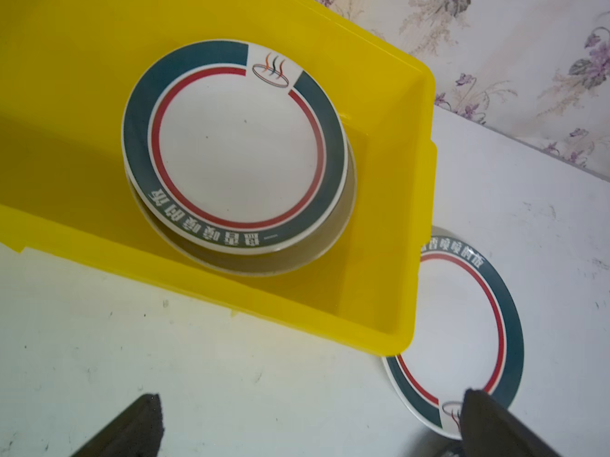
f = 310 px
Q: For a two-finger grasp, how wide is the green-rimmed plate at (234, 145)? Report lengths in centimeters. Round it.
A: I'd estimate 18 centimeters.
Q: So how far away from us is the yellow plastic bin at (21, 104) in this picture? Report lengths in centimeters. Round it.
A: Close to 24 centimeters.
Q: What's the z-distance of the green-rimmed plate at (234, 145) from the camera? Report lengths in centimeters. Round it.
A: Depth: 26 centimeters.
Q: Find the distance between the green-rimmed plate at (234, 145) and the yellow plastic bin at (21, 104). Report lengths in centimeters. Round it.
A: Around 17 centimeters.
